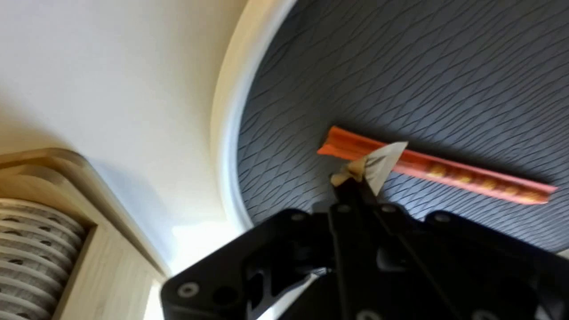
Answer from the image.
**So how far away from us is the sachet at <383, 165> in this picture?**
About 16.7 centimetres.

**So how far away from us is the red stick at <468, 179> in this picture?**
About 26.4 centimetres.

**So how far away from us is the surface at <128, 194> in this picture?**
About 28.8 centimetres.

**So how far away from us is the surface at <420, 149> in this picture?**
About 24.5 centimetres.

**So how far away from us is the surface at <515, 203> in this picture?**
About 30.7 centimetres.

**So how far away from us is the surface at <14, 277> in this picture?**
About 20.4 centimetres.

